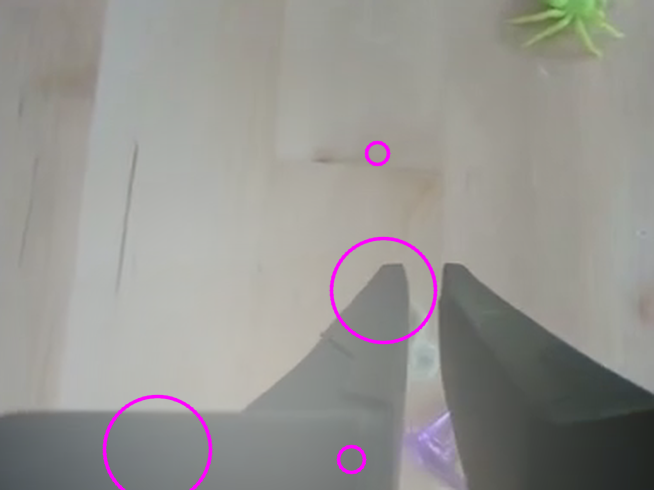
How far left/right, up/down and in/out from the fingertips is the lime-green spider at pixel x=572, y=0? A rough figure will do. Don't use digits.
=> right: four centimetres, up: five centimetres and forward: seven centimetres
